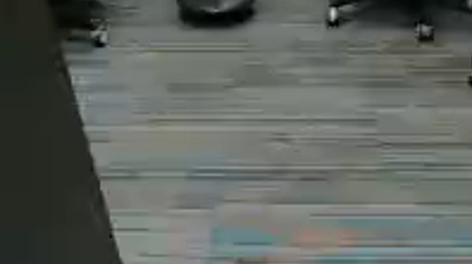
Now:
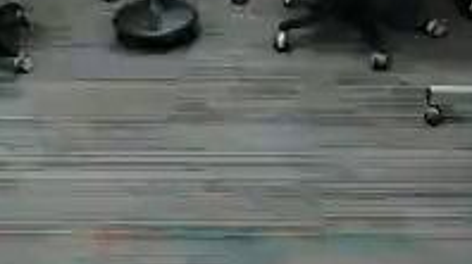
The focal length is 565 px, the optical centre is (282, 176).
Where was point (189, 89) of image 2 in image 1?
[250, 58]
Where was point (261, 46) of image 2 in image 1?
[313, 21]
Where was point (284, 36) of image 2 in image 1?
[336, 12]
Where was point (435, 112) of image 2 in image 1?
out of view
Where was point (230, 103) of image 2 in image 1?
[290, 70]
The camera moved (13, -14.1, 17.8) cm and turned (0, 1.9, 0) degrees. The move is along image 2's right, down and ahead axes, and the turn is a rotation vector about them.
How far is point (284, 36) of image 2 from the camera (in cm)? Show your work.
Same point in image 1: (336, 12)
Lens distortion: small
With the camera's turn undone = (336, 12) rotated by (0, -1.9, 0) degrees = (317, 12)
Shift in x = 317 − 284 = 33 px
Pixels from centre = 317 − 282 = 35 px
Depth = (focal length × move right − pixels from centre × move ahead) ÷ shift = (565 × 13 − 35 × 17.8) ÷ 33 = (7345 − 623) ÷ 33 = 6722 ÷ 33 = 203.7 cm
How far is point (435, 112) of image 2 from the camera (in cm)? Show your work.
Same point in image 1: out of view, so can't triangulate
Estimated depth ≈ 169.9 cm
